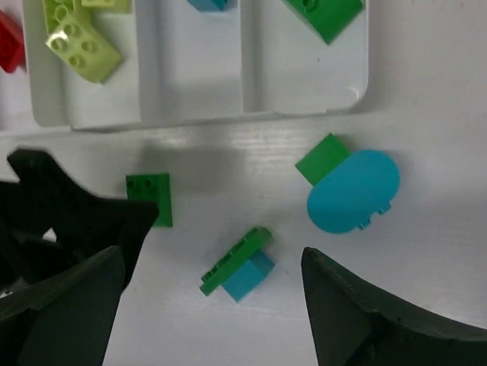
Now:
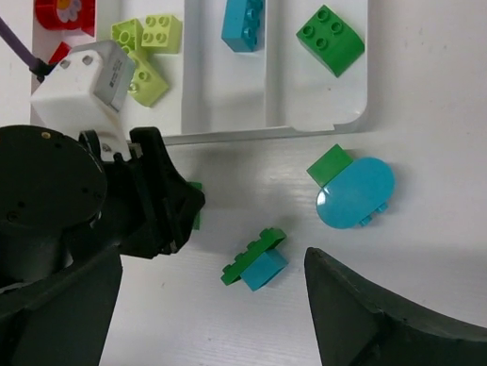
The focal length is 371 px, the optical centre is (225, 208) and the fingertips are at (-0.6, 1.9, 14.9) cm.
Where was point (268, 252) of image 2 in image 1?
[253, 258]
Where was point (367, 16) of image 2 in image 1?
out of view
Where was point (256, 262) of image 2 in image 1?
[239, 271]
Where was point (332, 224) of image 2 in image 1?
[327, 228]
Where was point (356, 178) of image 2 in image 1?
[354, 175]
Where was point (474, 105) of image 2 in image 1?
out of view
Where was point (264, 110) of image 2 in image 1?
[240, 89]
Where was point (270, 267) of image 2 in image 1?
[254, 275]
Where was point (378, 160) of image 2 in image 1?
[379, 153]
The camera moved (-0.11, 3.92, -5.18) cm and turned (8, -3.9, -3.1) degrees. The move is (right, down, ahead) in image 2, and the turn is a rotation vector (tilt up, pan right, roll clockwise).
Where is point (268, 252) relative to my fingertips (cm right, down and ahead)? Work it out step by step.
In image 1: (253, 258)
Lens distortion: small
With the camera's turn undone = (253, 258) rotated by (-8, 3.9, 3.1) degrees = (276, 315)
Shift in y = 315 − 252 = 63 px
Pixels from centre = 315 − 208 = 107 px
Depth = (focal length × move down − pixels from centre × move ahead) ÷ shift = (371 × 3.92 − 107 × (-5.18)) ÷ 63 = (1454.32 − (-554.26)) ÷ 63 = 2008.58 ÷ 63 = 31.9 cm
Right of the camera = (x − centre x) × depth ÷ focal length = (268 − 225) × 31.9 ÷ 371 = 3.7 cm
Down from the camera = (y − centre y) × depth ÷ focal length = (252 − 208) × 31.9 ÷ 371 = 3.8 cm
From the fingertips = (right, down, depth) − fingertips = (3.7, 3.8, 31.9) − (-0.6, 1.9, 14.9) = (4.3, 1.9, 17.0) cm
Between the fingers? no
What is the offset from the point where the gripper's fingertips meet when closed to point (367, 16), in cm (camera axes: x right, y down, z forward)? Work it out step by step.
In image 1: out of view, so can't triangulate
Depth by eye ≈ 29.6 cm
Right of the camera ≈ 11.5 cm
Down from the camera ≈ -15.5 cm
From the fingertips = (right, down, depth) − fingertips = (11.5, -15.5, 29.6) − (-0.6, 1.9, 14.9) = (12.1, -17.4, 14.7) cm
Between the fingers? no
